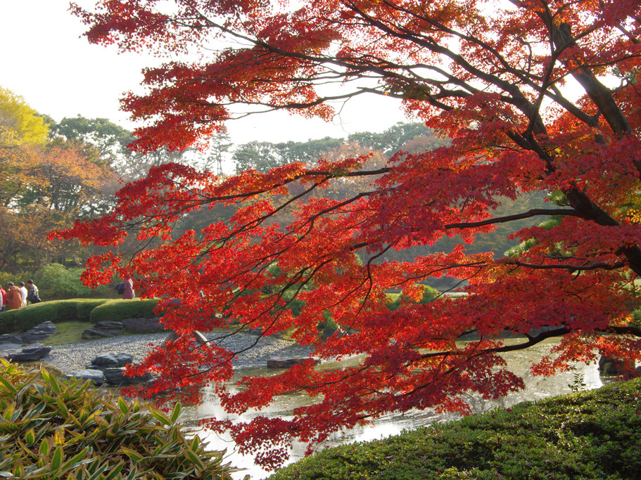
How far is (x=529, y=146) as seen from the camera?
450 cm

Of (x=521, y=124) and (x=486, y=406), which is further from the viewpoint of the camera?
(x=486, y=406)

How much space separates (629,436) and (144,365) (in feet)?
15.6

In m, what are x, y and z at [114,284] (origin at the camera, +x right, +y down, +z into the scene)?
(-10.86, 2.34, 23.24)

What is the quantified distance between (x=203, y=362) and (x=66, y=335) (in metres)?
12.0

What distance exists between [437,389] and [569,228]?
217 cm

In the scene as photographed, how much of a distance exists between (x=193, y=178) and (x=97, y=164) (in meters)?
27.9

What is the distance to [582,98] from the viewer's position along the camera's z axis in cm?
674

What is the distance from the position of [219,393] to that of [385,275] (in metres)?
2.26

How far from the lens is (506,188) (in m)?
3.27

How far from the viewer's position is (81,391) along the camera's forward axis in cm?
193

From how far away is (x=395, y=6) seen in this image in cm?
476

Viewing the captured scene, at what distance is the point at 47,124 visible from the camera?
103ft

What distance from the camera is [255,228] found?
211 inches

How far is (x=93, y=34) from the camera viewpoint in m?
4.82

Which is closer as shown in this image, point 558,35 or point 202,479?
point 202,479

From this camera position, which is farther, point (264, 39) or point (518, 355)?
point (518, 355)

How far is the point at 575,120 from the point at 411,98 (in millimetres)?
2719

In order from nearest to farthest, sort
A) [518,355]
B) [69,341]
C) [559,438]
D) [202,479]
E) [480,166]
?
1. [202,479]
2. [480,166]
3. [559,438]
4. [518,355]
5. [69,341]

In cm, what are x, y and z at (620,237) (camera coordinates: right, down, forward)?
(239, -2, 350)

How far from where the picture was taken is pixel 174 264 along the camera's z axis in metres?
4.91

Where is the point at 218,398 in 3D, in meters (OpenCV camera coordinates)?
(-2.14, 3.34, 9.25)

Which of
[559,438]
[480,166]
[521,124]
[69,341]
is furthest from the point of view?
[69,341]
